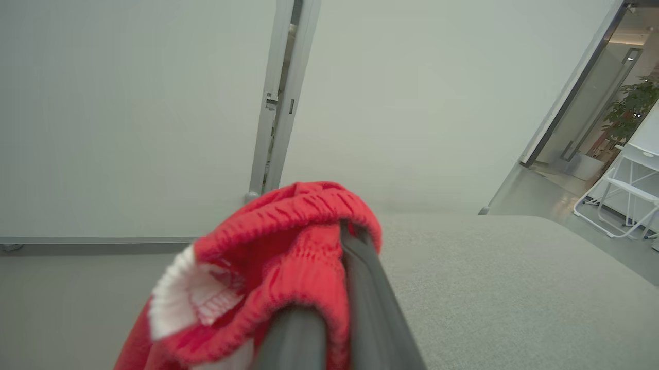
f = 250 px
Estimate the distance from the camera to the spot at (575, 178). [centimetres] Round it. 334
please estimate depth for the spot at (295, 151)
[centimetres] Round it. 65
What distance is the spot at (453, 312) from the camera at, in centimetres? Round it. 31
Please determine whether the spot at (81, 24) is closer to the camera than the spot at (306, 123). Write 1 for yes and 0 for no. 1
